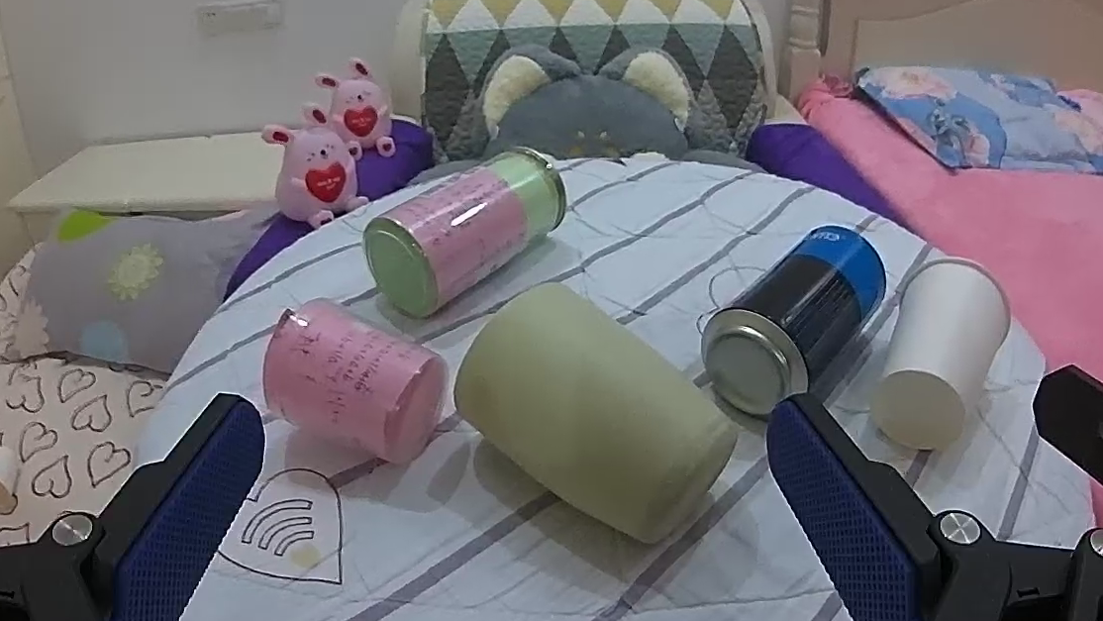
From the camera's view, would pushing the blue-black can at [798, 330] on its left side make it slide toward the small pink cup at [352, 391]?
No.
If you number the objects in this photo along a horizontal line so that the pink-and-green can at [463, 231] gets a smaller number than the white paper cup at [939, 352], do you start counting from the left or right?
Left.
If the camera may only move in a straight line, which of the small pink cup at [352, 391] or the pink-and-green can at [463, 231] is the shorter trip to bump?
The small pink cup.
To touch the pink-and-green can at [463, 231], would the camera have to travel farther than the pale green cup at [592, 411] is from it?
Yes.
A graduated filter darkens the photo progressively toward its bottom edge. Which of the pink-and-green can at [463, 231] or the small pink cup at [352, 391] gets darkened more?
The small pink cup.
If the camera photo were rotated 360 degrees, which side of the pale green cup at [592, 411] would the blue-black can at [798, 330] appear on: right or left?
Right.
